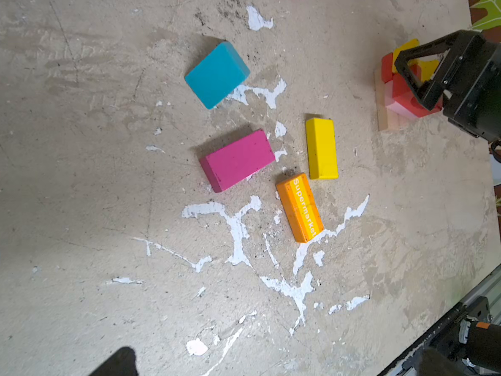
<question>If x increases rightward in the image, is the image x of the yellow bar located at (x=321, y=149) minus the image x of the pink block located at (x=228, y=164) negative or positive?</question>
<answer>positive</answer>
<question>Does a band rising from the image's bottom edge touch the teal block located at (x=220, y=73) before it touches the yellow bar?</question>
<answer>no</answer>
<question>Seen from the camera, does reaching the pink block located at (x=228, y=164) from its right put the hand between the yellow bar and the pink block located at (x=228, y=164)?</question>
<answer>yes</answer>
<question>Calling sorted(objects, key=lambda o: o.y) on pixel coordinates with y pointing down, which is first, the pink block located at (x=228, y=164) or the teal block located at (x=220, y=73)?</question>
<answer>the teal block</answer>
